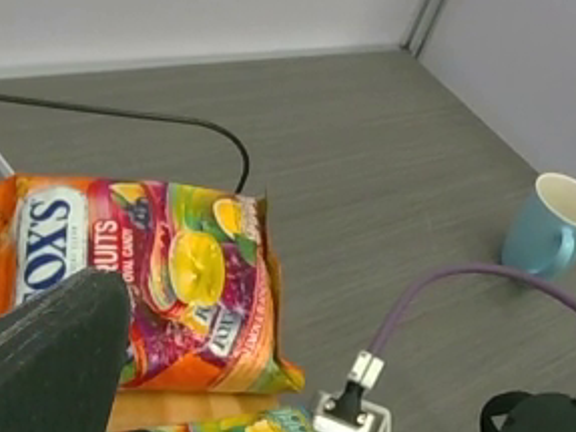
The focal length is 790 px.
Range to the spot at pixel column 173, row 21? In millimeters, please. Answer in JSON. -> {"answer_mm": 910}
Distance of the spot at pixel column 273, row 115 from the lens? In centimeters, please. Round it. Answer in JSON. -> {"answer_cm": 90}
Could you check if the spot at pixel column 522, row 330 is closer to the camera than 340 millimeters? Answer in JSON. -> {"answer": false}
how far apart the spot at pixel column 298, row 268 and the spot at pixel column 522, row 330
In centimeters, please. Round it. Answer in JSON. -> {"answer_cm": 23}
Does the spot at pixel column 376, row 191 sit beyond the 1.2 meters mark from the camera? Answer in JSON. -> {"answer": false}
